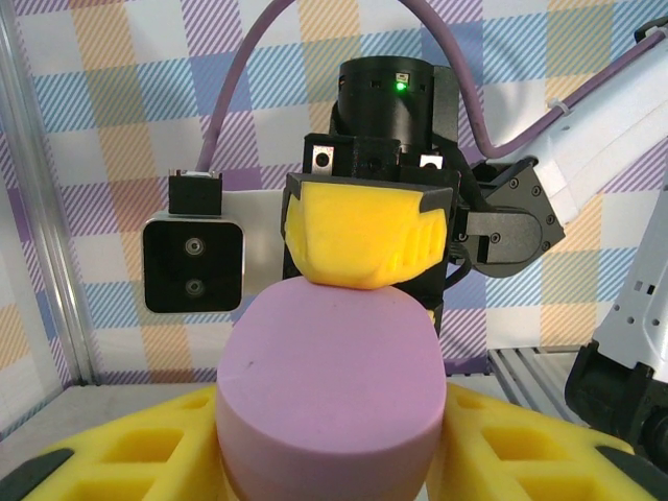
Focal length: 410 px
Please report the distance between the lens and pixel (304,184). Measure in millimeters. Close to 113 mm.
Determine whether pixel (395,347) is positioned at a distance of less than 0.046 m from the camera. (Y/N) N
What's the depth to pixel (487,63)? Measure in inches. Roughly 23.5 in.
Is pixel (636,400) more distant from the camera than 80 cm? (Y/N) N
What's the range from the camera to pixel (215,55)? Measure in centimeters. Depth: 62.6 cm.
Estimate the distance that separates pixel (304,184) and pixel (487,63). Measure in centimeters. Estimated: 59.8 cm.
